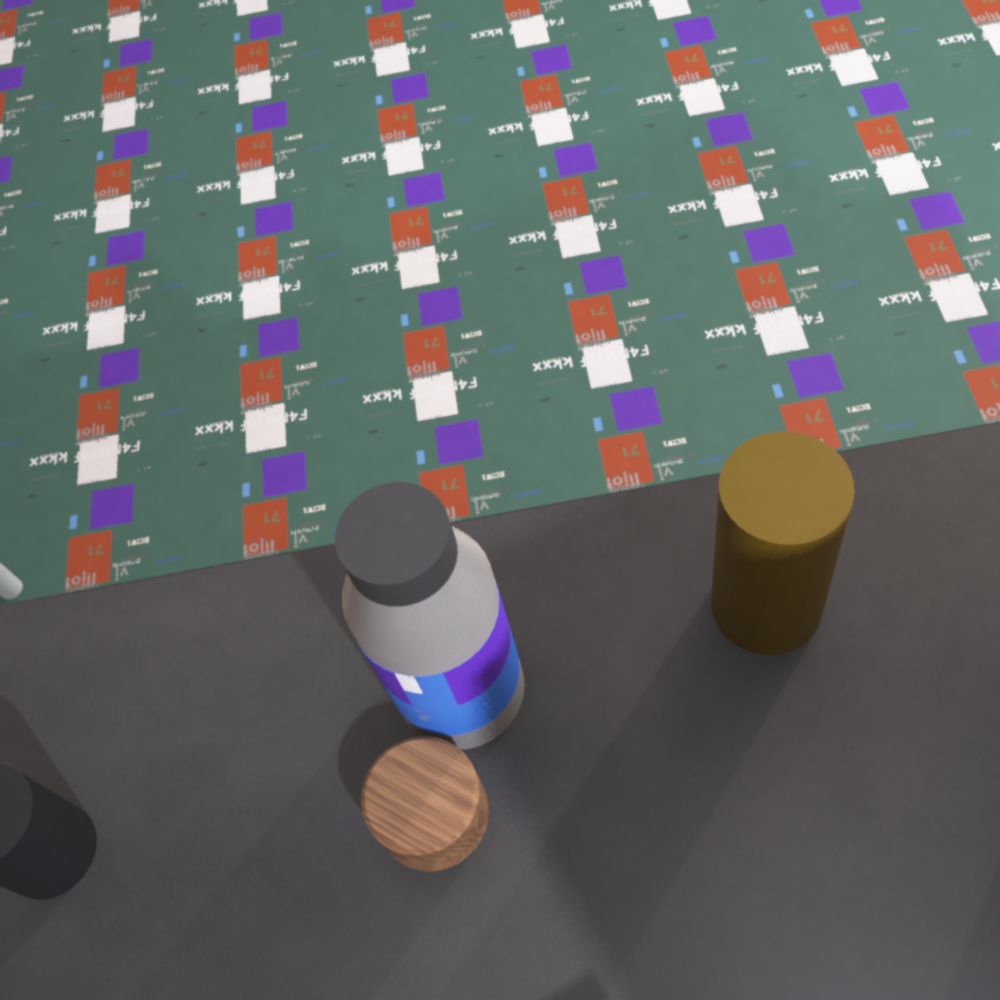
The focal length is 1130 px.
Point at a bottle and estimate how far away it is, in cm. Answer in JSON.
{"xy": [428, 615], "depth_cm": 29.9}
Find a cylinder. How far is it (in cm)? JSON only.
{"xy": [425, 803], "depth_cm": 34.2}
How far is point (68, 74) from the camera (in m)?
1.89
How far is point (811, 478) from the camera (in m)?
0.32
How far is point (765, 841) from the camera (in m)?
0.35
